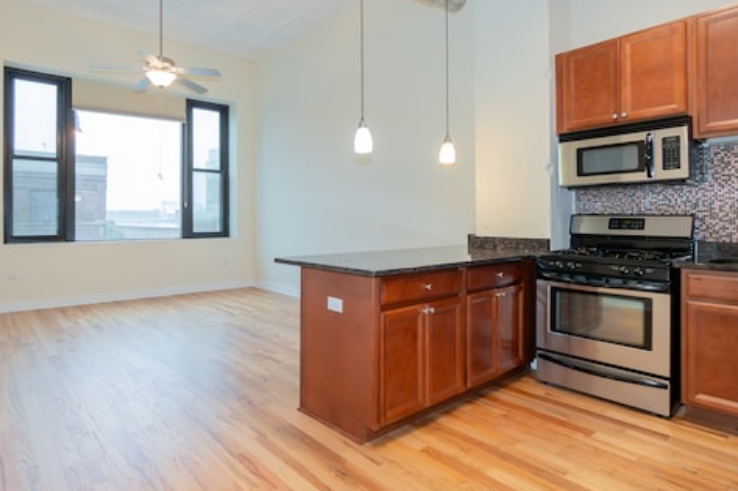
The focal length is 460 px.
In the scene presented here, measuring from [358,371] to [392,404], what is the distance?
0.25 m

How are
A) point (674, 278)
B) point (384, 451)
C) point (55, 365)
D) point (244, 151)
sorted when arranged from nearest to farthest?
point (384, 451)
point (674, 278)
point (55, 365)
point (244, 151)

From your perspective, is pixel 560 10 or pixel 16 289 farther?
pixel 16 289

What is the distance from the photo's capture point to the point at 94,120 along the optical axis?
5910mm

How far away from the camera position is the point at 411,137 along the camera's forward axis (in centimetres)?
496

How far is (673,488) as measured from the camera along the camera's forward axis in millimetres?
2265

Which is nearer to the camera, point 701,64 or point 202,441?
point 202,441

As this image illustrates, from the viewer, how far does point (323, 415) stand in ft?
9.09

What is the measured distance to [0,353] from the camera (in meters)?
3.80

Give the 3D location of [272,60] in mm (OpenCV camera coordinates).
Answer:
(-1503, -2875, 6855)

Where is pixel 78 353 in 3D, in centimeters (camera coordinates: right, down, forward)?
(-253, 93, 389)

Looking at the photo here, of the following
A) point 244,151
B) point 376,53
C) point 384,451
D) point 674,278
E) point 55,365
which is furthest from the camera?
point 244,151

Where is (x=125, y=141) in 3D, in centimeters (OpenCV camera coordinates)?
(-347, -149, 622)

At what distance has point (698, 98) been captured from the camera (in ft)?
9.96

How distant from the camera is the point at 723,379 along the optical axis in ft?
9.20

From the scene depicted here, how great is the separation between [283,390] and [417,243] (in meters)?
2.29

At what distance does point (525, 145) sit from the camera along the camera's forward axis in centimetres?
391

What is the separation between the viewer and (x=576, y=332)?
3310 millimetres

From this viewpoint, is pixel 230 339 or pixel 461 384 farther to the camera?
pixel 230 339

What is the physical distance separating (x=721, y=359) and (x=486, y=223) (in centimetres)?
186

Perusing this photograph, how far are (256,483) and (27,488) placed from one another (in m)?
1.01

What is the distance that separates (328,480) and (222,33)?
234 inches

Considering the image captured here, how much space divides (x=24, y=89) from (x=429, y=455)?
6.24m
